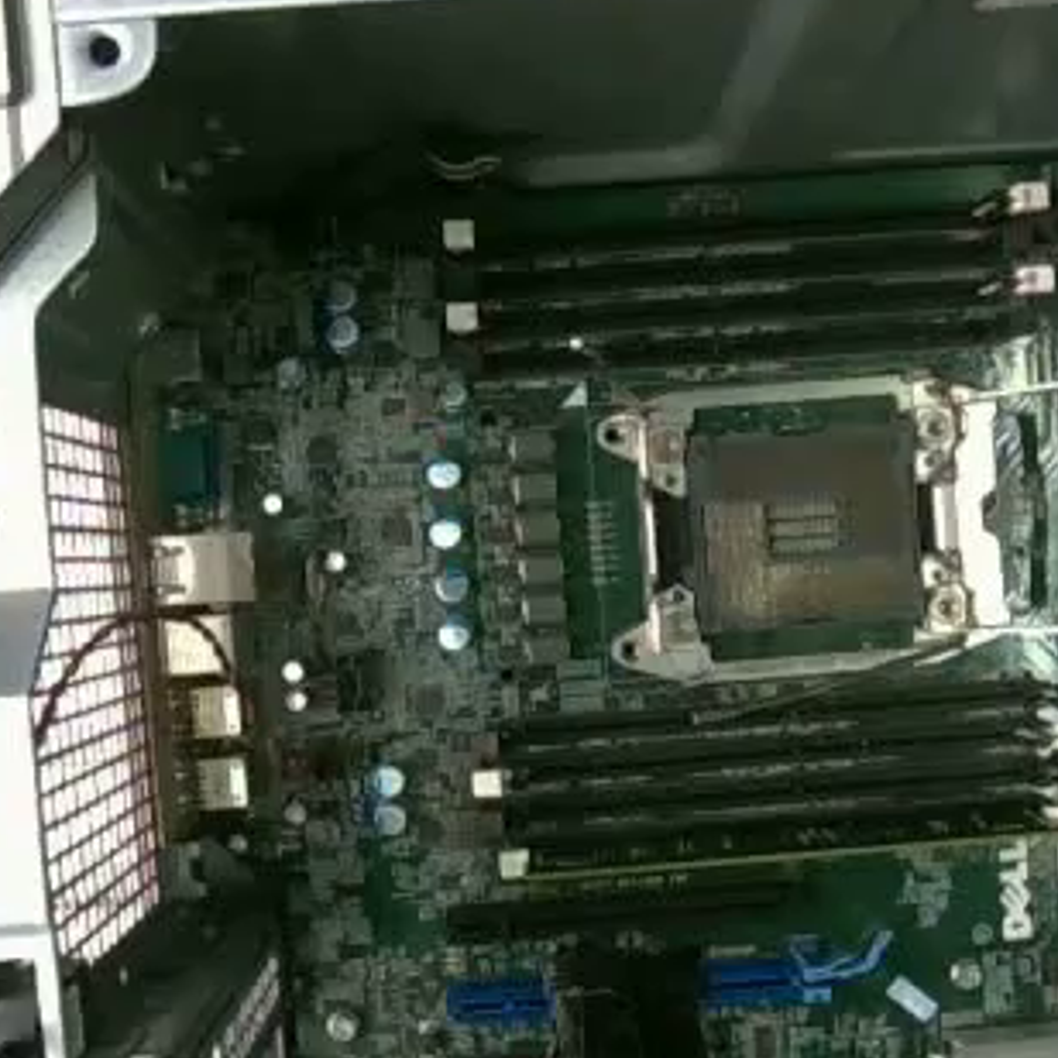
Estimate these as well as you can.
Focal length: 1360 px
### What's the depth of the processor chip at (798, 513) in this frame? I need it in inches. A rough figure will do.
Around 14 inches.

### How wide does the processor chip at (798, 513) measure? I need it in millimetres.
58 millimetres

